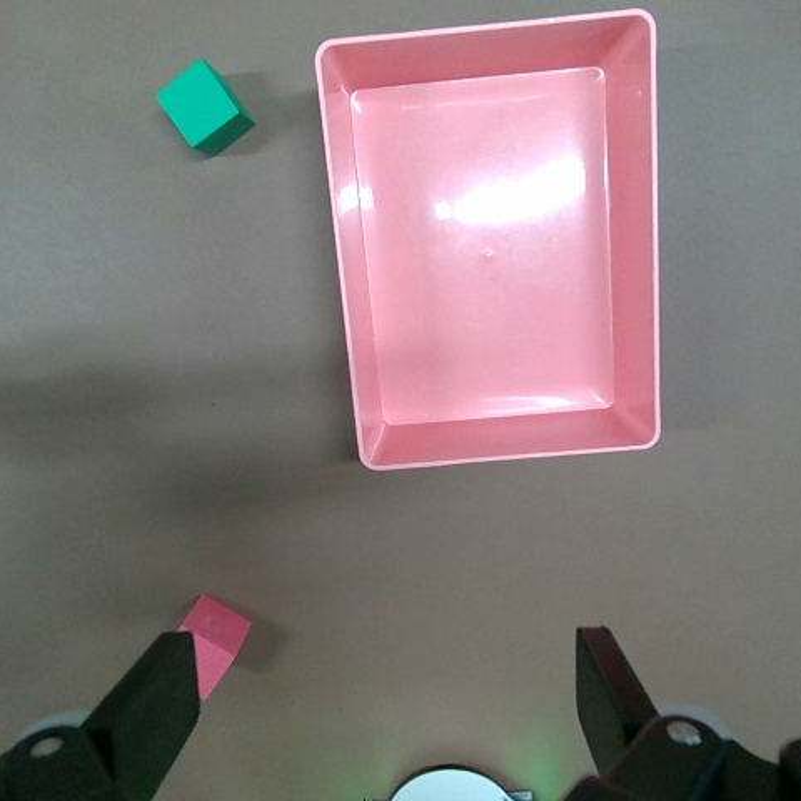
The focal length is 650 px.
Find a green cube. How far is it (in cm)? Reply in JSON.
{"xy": [201, 104], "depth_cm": 50.7}
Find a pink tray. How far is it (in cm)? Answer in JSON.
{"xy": [489, 149], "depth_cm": 55.3}
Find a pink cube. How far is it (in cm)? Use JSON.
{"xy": [219, 629], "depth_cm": 63.2}
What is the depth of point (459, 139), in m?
0.552
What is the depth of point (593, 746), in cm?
13.4
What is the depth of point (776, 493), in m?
0.617
